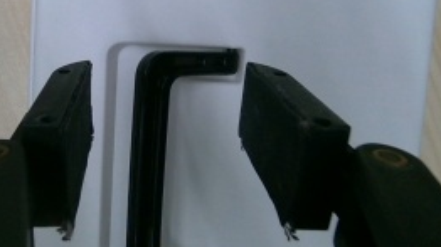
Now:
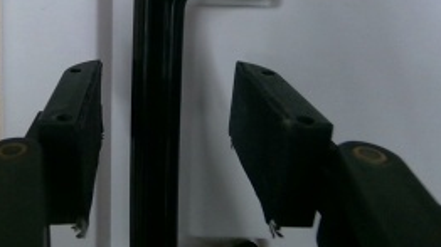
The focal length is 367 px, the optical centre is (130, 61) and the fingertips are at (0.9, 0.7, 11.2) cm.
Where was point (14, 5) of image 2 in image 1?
[42, 73]
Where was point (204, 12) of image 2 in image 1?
[186, 89]
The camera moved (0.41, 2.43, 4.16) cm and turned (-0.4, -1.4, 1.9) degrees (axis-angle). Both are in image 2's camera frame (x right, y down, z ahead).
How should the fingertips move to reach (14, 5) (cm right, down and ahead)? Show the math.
Same point in image 1: (42, 73)
Lens distortion: small
Without the rotation = (42, 73) rotated by (0.4, 1.4, -1.9) degrees = (52, 73)
Shift in y = 73 - 5 = 68 px
Pixels from centre = 73 - 61 = 12 px
Depth = (focal length * move down - pixels from centre * move ahead) / shift = (367 * 2.43 - 12 * 4.16) / 68 = (891.81 - 49.92) / 68 = 841.89 / 68 = 12.4 cm
Right of the camera = (x - centre x) * depth / focal length = (14 - 130) * 12.4 / 367 = -3.9 cm
Down from the camera = (y - centre y) * depth / focal length = (5 - 61) * 12.4 / 367 = -1.9 cm
Offset = (right, down, depth) - fingertips = (-3.9, -1.9, 12.4) - (0.9, 0.7, 11.2) = (-4.8, -2.6, 1.2) cm
If I closed now, would that point be between the fingertips? no
